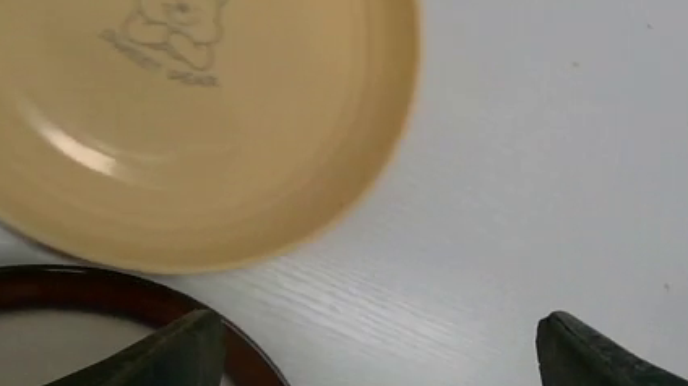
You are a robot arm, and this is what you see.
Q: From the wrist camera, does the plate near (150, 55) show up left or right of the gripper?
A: Left.
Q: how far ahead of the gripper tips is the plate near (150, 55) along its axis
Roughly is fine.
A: 12 centimeters.
